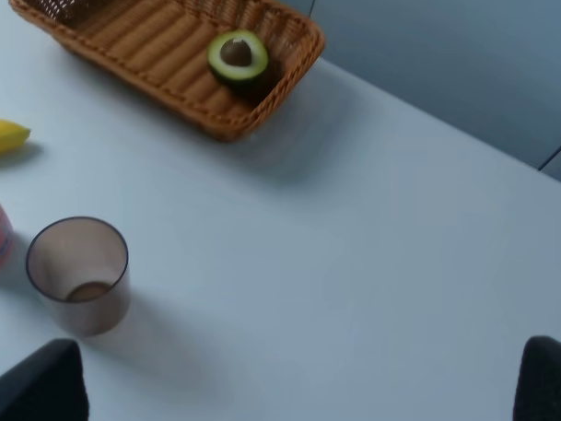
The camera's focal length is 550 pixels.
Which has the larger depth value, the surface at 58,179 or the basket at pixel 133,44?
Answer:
basket at pixel 133,44
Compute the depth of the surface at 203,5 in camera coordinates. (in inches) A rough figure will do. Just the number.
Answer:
25
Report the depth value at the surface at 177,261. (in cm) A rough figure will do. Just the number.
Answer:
51
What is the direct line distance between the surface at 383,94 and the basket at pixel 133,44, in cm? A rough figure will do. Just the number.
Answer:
29
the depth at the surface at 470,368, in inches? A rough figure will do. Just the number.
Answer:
20
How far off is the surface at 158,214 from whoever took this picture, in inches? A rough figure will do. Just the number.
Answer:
21
